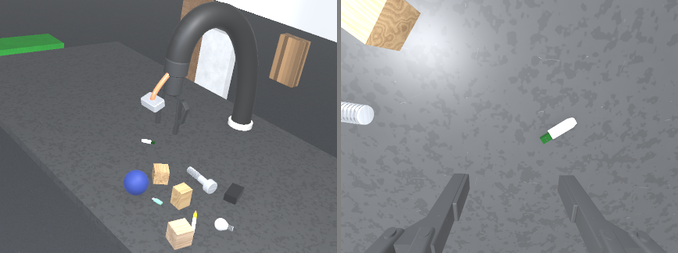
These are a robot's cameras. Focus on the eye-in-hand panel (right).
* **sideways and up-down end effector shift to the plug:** Right 5.1 cm, up 1.7 cm.
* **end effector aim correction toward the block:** Left 9.8 cm, up 11.2 cm.
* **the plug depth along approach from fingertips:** 6.8 cm.
